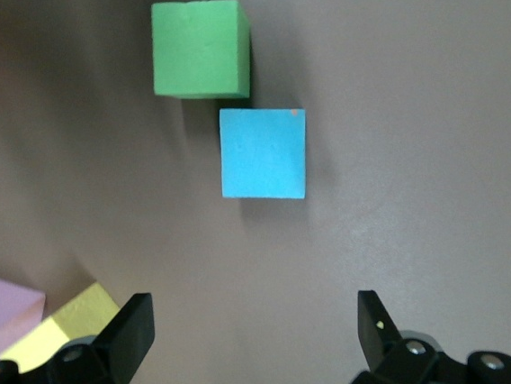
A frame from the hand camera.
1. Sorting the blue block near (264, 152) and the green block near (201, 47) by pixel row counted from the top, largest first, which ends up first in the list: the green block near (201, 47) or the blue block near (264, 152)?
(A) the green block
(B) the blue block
B
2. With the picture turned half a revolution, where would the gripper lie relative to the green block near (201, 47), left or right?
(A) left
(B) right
A
